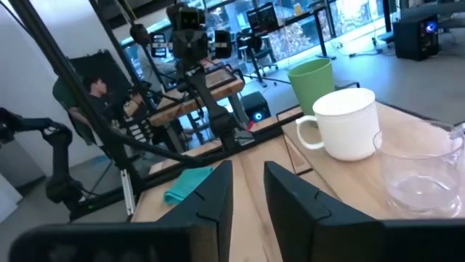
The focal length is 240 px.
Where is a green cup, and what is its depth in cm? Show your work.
Pixel: (310, 76)
Opposite edges: (296, 94), (333, 79)
Size in pixels = sqrt((333 - 296)^2 + (94 - 79)^2) = 40 px
Physical size: about 7.3 cm
Depth = focal length * physical size / size in pixels = 240 * 7.3 / 40 = 43.8 cm
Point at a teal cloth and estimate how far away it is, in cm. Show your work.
Pixel: (192, 177)
Opposite edges: (166, 203), (201, 167)
Size in pixels = sqrt((201 - 166)^2 + (203 - 167)^2) = 50 px
Physical size: about 15.9 cm
Depth = focal length * physical size / size in pixels = 240 * 15.9 / 50 = 76.3 cm
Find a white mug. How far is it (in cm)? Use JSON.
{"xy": [344, 109], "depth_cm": 33.6}
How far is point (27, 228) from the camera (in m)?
2.907
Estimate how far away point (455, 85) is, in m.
2.234
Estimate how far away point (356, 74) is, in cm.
341.6
